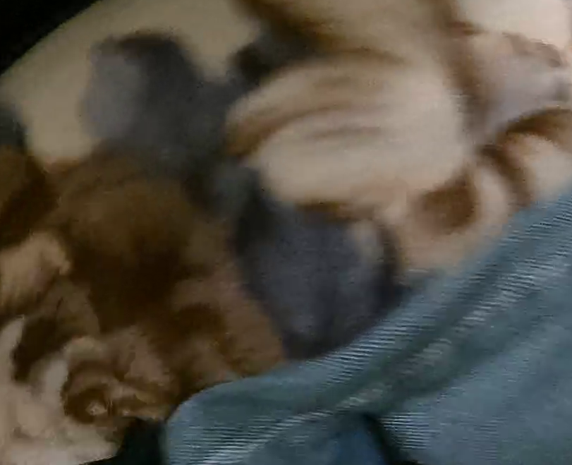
Depth of the point at 290,222 from the viewer? [m]
Answer: ~0.106 meters
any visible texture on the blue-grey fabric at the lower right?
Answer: Yes, it has fine diagonal ribbing like a denim weave, with a raised seam along it.
I'm wondering how far the cream blanket at 355,41 is from the point at 362,264. [m]
Answer: ~0.062 meters
How far into the scene is the point at 197,41, counting from the camera? [m]
Answer: ~0.107 meters
How far into the scene is the cream blanket at 355,41, counting from the camera? [m]
Answer: ~0.112 meters
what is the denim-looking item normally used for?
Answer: It looks like a piece of denim clothing, which is normally worn.
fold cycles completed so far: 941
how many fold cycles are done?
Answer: 941 fold cycles are done so far.
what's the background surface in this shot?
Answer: It's a soft-looking cream fabric printed with brown and grey shapes.
